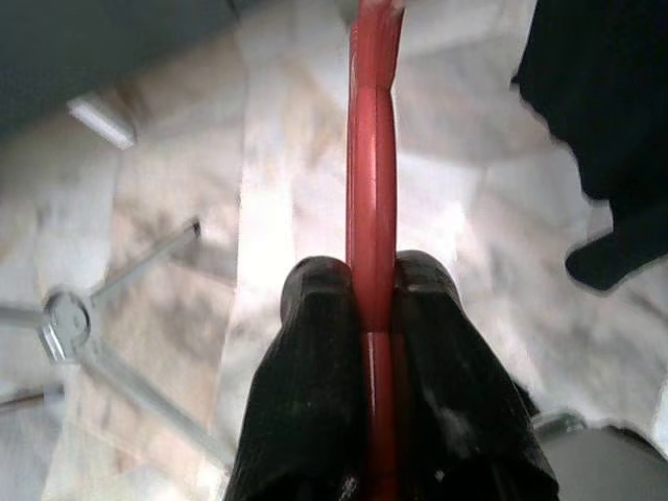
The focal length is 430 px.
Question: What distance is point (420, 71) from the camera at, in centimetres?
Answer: 80.6

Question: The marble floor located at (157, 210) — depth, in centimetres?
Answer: 87.5

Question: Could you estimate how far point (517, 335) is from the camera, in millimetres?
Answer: 628

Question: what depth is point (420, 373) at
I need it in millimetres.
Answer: 61

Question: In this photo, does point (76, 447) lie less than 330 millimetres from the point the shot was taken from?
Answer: Nope

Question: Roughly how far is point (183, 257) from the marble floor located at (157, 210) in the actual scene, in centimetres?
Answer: 12.7

